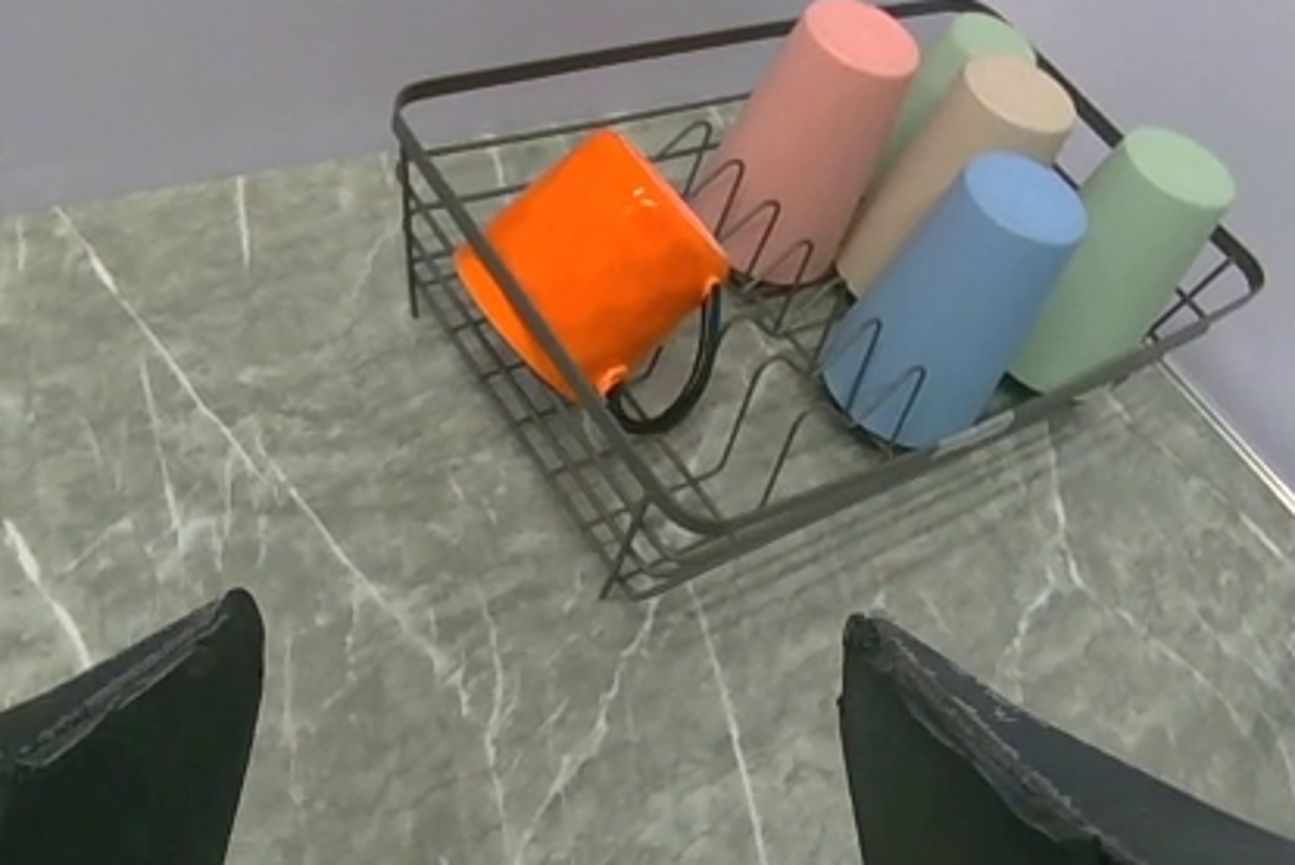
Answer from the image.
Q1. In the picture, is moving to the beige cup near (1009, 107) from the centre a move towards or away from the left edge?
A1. away from

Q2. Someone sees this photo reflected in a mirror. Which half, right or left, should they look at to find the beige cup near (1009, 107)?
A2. left

